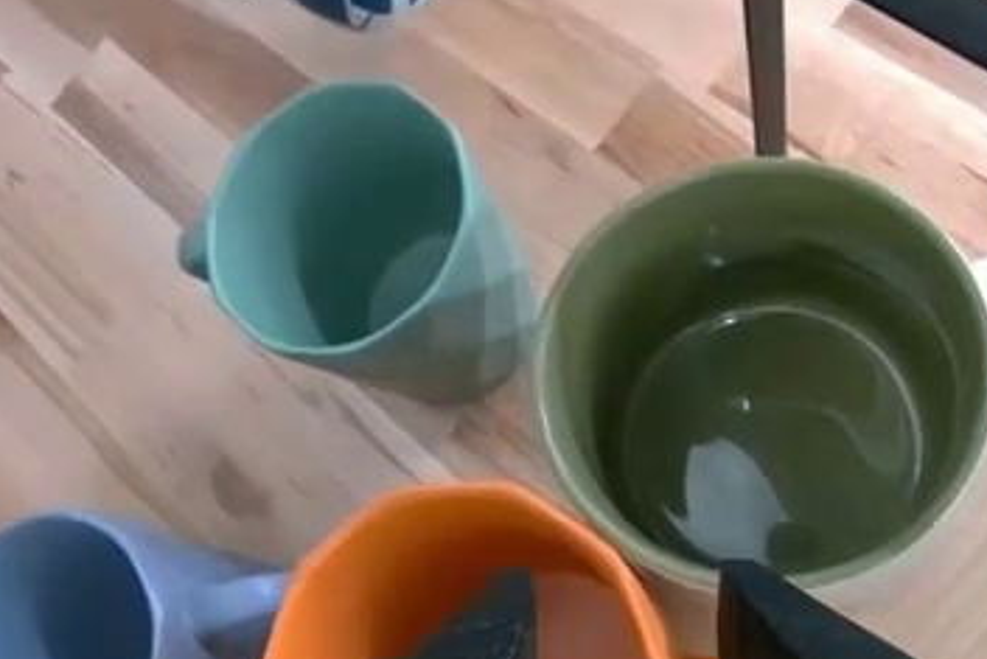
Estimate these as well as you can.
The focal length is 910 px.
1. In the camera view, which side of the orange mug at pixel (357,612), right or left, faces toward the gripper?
right
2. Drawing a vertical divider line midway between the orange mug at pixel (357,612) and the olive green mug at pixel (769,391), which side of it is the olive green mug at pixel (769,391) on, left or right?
right
